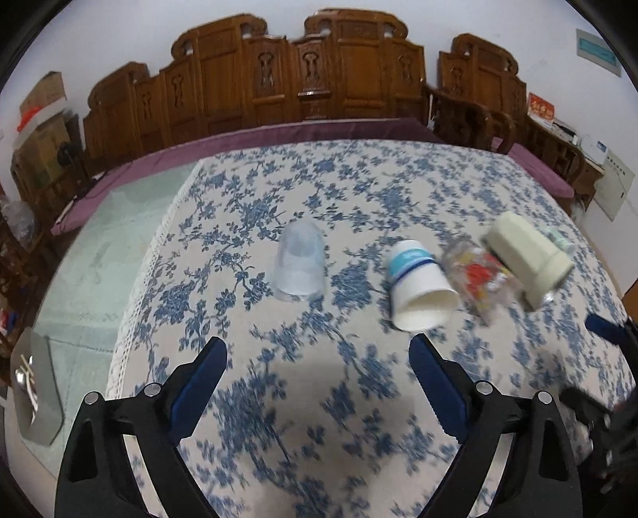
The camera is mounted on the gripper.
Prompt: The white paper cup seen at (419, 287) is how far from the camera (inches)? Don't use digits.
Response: Eight inches

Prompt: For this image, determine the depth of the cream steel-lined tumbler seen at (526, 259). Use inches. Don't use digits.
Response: Nine inches

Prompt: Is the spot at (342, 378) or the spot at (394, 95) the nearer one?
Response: The spot at (342, 378)

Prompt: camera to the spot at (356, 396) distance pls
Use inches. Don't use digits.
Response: Eight inches

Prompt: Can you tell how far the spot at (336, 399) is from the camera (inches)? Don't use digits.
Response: Eight inches

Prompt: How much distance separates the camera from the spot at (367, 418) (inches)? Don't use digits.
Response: Eight inches

